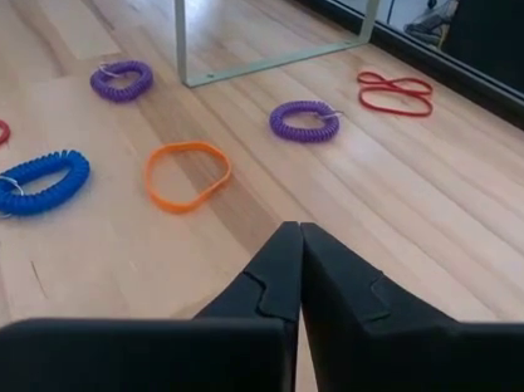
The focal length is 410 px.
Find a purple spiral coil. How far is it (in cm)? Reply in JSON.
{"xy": [302, 135], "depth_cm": 30.2}
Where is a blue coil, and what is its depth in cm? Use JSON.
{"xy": [23, 205], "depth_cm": 22.3}
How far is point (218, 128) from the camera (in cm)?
30.8
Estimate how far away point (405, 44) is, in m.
0.422
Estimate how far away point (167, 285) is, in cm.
20.3
